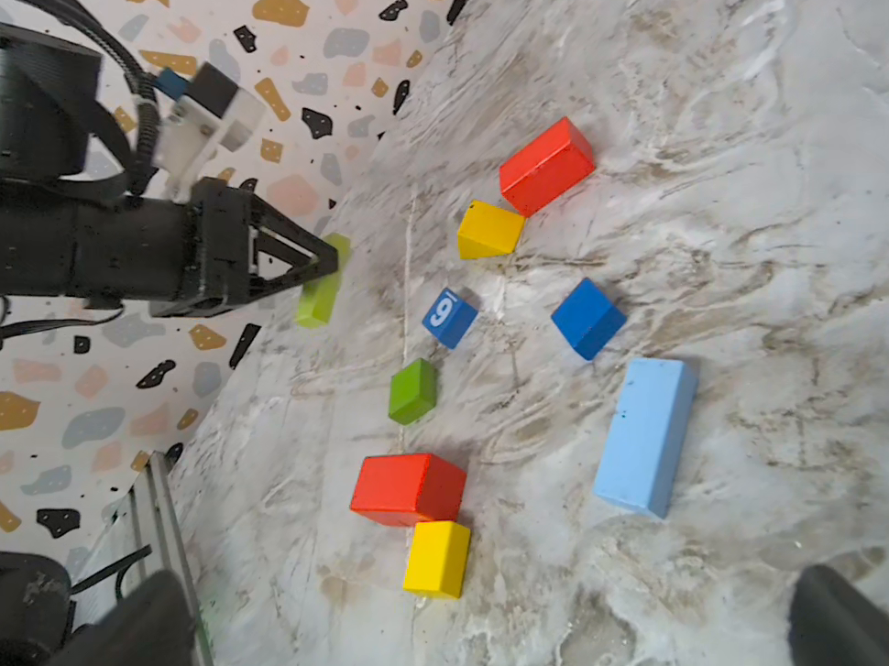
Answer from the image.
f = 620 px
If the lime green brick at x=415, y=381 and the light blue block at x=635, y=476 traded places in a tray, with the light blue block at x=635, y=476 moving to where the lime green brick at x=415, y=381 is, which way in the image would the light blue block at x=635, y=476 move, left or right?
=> left
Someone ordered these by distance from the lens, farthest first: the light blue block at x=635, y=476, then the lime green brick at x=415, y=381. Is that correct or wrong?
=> wrong
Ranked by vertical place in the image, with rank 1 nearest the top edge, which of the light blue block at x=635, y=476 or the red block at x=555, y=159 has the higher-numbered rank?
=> the light blue block
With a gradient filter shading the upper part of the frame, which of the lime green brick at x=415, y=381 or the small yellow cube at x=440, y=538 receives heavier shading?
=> the lime green brick
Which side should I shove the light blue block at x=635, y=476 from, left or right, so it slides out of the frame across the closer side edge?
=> left
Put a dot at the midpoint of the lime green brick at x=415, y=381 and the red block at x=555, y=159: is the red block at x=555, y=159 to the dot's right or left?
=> right
